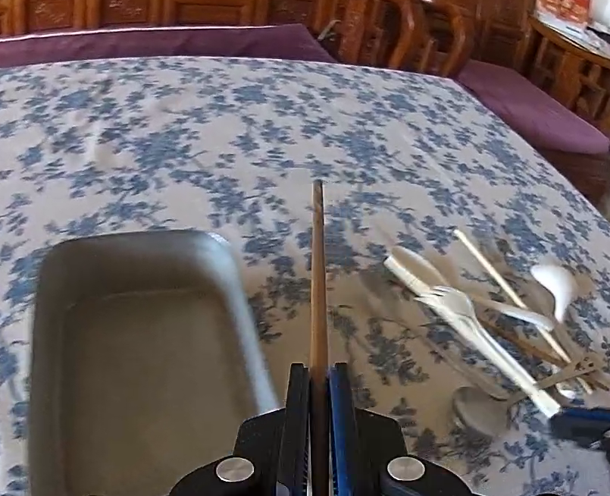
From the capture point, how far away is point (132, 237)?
0.937 feet

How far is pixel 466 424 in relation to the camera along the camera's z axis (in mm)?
280

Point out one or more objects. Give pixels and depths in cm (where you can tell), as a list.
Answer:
- grey metal tray [139,368]: 27.0 cm
- blue-flowered cloth [170,141]: 47.7 cm
- dark brown chopstick [317,277]

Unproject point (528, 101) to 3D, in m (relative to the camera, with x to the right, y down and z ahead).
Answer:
(0.628, -0.420, 1.166)

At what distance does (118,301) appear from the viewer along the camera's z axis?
0.996 ft

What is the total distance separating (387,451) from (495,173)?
0.552 meters

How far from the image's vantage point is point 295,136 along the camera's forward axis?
530 millimetres

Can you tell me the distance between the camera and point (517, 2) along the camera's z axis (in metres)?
1.428

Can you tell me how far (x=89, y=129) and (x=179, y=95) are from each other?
0.139 m

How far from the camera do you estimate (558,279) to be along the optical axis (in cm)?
38.2

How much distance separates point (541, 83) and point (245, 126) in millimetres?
1381

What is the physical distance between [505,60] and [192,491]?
180.2cm

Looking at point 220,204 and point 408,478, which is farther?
point 220,204

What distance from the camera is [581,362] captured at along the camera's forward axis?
33.0cm

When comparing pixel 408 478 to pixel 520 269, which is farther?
pixel 520 269

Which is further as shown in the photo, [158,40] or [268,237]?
[158,40]

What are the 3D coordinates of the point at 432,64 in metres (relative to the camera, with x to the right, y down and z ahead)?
(0.298, -0.437, 1.016)

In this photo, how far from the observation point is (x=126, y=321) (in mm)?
294
